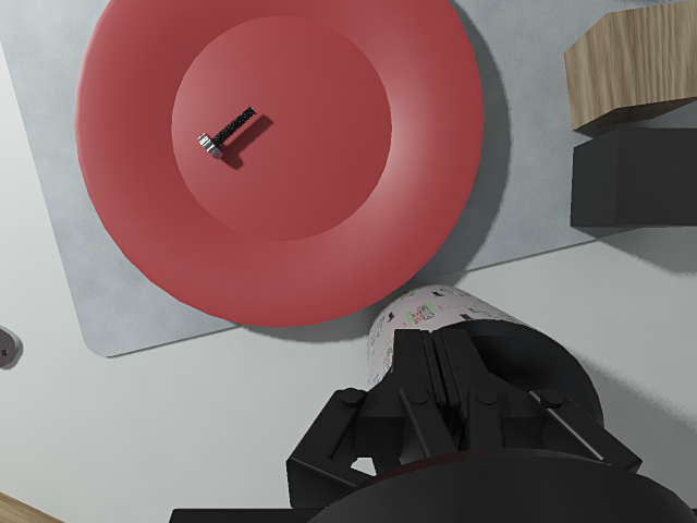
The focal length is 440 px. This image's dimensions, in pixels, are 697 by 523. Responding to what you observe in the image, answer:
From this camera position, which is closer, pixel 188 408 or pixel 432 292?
pixel 432 292

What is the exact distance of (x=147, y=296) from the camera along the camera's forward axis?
24.6 centimetres

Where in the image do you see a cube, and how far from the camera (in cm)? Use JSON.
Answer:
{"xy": [636, 179], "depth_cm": 19.2}

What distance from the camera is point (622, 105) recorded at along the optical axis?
19.2cm

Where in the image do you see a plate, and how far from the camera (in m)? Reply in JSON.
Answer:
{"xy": [300, 169], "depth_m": 0.235}

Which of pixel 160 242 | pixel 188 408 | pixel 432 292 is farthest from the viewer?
pixel 188 408

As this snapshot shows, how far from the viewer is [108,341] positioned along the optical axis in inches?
9.79

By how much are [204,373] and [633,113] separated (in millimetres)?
260

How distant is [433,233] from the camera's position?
222 mm

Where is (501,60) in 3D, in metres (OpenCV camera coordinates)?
(0.081, -0.107, 0.232)

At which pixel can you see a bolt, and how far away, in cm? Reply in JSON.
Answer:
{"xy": [224, 134], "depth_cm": 22.7}

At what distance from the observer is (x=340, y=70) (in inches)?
9.12

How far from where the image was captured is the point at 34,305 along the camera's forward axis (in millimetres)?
251

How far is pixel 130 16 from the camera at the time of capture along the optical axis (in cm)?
22.3

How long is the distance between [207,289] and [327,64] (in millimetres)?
134

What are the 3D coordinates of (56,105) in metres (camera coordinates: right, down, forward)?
(-0.162, -0.086, 0.242)

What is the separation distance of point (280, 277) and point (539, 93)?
0.554 feet

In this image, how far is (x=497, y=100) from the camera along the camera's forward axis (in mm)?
234

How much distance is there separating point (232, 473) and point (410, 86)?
23.6 centimetres
